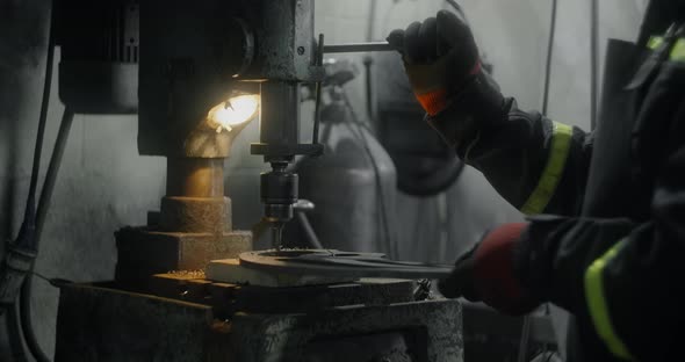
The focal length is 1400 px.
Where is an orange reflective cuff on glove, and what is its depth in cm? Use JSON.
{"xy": [491, 273], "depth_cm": 221.5}
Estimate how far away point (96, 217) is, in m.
3.018
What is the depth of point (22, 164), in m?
2.865
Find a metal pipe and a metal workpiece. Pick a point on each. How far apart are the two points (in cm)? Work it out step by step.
Metal pipe: pixel (358, 48), depth ≈ 263.9 cm
Metal workpiece: pixel (340, 263), depth ≈ 235.5 cm
Offset across the image ≈ 39.2 cm
Depth offset = 263.9 - 235.5 = 28.4 cm
Distance = sqrt(offset across the image^2 + depth offset^2) = sqrt(39.2^2 + 28.4^2) = 48.4 cm
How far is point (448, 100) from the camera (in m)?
2.647
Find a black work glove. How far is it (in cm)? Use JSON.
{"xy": [449, 77], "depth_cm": 261.8}
